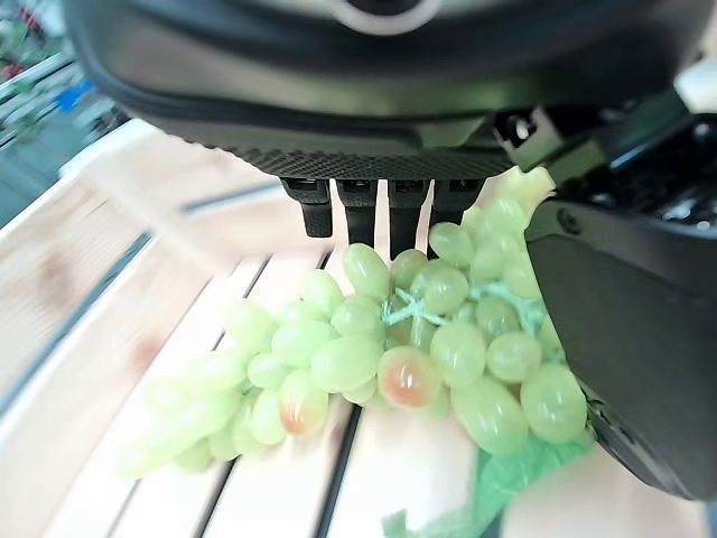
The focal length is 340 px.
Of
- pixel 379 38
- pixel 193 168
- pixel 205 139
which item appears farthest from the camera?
pixel 193 168

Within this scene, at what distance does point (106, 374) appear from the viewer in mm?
264

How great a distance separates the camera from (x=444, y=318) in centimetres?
13.3

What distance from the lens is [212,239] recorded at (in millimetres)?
304

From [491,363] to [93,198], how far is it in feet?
1.00

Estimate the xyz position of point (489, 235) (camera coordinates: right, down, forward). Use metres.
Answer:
(0.047, -0.019, 0.142)

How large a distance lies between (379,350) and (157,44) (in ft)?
0.39

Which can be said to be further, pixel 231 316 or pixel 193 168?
pixel 193 168

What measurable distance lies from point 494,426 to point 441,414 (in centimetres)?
2.6

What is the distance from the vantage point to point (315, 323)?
161mm

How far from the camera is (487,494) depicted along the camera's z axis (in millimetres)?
140

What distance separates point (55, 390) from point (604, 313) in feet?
1.08

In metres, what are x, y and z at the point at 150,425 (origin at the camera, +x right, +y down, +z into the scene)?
(-0.116, 0.074, 0.173)

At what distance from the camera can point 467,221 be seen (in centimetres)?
14.9

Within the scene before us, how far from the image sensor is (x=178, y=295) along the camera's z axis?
0.30 meters

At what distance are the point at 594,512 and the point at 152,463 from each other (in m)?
0.20

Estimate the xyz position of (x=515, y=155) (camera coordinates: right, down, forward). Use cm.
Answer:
(2.5, -2.2, 6.0)

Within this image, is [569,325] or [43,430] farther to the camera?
[43,430]

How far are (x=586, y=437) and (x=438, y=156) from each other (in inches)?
4.67

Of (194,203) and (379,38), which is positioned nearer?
(379,38)

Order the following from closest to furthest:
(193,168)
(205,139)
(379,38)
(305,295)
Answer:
(379,38)
(205,139)
(305,295)
(193,168)

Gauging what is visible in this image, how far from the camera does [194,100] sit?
0.176ft

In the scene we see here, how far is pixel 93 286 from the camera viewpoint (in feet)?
0.88
